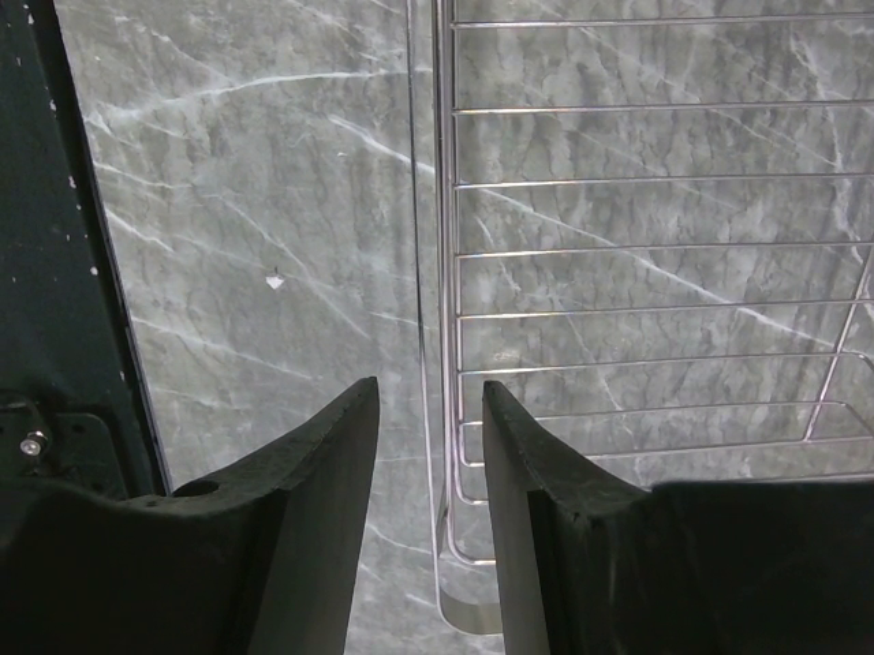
(1) How far does the hand need to go straight ahead to be even with the dish rack near column 441, row 205?
A) 17 mm B) 64 mm C) 122 mm D) 33 mm
Solution: C
(2) aim check on the dish rack near column 441, row 205, tolerance 10 mm
A) Yes B) No
Solution: B
